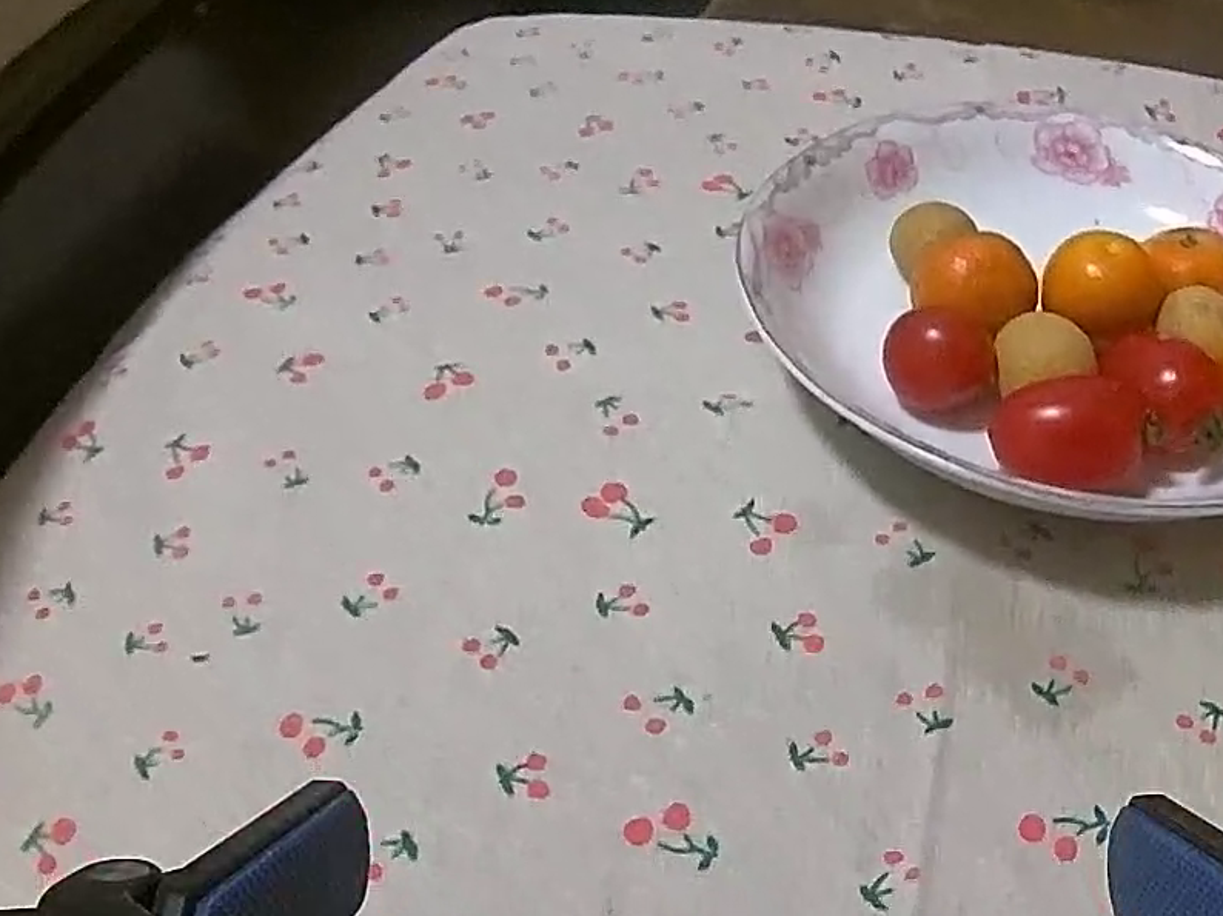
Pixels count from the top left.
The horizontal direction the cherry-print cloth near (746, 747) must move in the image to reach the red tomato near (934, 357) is right.
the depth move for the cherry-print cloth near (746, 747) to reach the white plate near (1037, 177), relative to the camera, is farther
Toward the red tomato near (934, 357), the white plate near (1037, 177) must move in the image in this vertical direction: down.
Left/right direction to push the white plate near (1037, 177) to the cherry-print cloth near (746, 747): left.
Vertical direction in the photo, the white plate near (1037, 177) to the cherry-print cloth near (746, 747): down.
